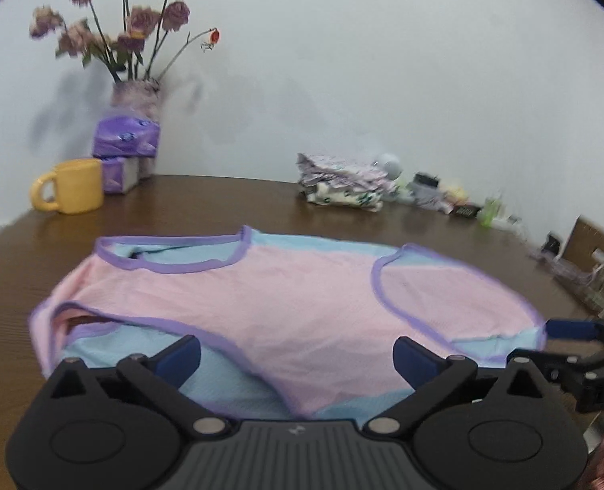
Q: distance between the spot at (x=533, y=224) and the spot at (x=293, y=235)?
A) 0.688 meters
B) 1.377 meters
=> B) 1.377 meters
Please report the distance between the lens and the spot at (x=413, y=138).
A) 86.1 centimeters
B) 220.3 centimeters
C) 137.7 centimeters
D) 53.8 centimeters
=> A) 86.1 centimeters
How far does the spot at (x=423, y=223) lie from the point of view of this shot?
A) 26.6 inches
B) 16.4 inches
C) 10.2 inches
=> A) 26.6 inches
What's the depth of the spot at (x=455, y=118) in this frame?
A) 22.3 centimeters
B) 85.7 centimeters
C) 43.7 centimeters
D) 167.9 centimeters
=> B) 85.7 centimeters
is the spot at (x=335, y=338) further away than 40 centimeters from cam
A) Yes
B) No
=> B) No
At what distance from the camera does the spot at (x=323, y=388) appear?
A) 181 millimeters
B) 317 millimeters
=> A) 181 millimeters
